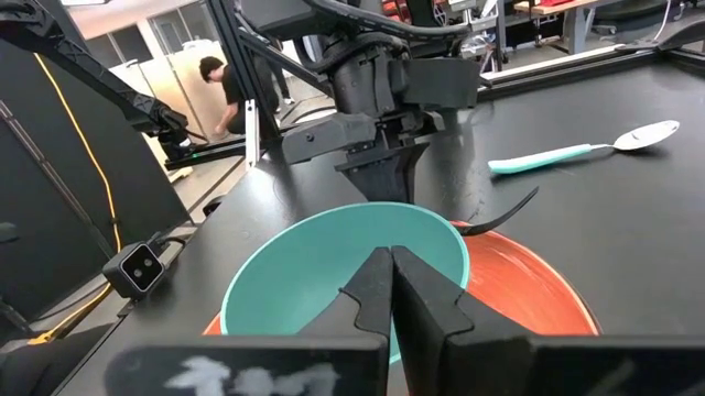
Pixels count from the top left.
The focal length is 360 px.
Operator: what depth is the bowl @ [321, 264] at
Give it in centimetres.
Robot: ~27.9 centimetres
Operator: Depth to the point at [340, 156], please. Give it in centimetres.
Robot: ~60.2 centimetres
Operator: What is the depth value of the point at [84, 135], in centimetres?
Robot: ~190.9 centimetres
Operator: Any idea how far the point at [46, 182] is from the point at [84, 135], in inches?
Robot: ~11.9 inches
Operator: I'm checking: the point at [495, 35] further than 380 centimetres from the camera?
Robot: nope
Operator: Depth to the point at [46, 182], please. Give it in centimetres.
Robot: ~177.8 centimetres
